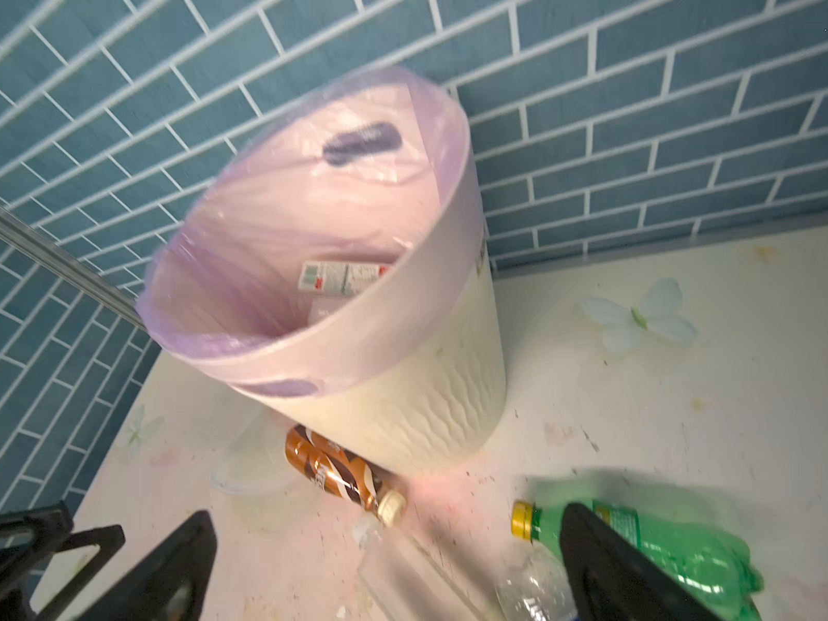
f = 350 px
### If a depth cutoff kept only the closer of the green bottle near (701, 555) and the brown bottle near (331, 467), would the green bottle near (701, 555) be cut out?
No.

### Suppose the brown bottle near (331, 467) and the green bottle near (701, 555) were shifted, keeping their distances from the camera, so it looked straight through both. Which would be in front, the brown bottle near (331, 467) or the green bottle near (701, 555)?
The green bottle.

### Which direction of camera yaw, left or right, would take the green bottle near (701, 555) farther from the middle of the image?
Left.

